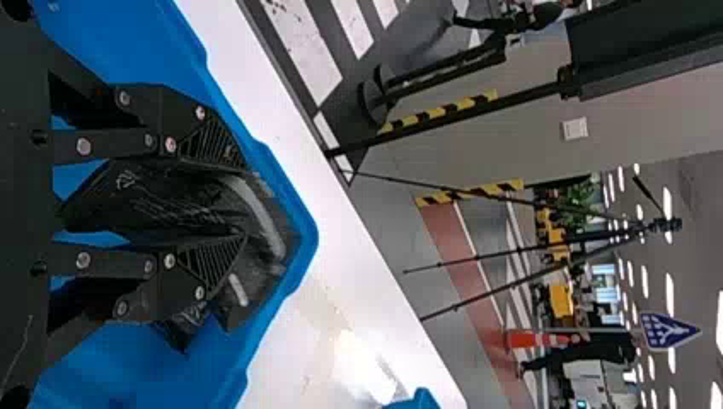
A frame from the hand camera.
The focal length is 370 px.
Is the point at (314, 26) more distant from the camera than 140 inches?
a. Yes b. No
b
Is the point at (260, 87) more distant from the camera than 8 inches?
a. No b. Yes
b
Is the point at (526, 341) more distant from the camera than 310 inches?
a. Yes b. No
b
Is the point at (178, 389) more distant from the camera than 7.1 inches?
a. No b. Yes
b
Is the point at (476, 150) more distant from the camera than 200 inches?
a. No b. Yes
a
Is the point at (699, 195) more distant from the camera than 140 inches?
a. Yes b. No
a
